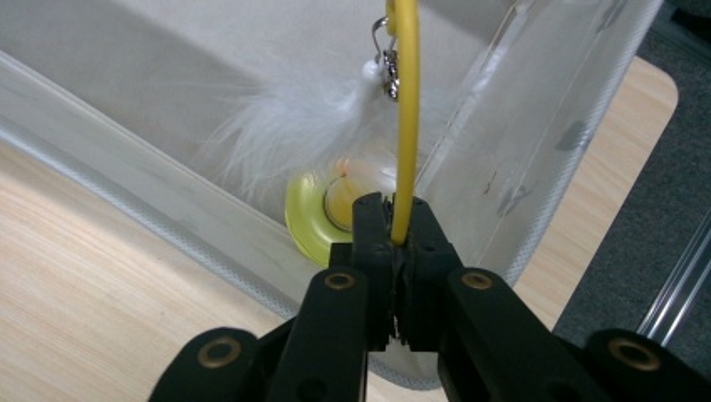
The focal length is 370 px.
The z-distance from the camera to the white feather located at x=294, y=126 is 12 inches.
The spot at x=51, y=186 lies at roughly 12 inches from the camera.
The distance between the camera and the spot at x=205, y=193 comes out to 11 inches.
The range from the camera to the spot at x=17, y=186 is 12 inches.
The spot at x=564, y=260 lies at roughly 12 inches from the camera.
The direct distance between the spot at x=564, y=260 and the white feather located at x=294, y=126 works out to 10 inches.
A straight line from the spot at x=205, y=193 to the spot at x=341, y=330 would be 10 inches long.
